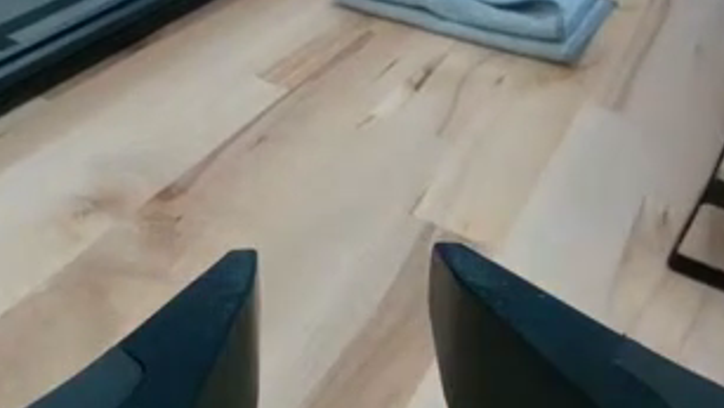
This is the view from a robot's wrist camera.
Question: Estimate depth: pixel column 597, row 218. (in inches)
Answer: Its depth is about 13.7 in.

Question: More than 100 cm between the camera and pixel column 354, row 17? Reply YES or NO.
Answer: NO

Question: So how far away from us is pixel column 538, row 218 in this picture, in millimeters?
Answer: Depth: 341 mm.

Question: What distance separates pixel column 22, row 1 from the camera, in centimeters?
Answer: Looks like 225.7 cm.

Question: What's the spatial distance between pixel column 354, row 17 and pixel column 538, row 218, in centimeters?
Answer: Around 20.2 cm.

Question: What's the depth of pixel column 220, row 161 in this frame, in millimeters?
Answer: Depth: 341 mm.

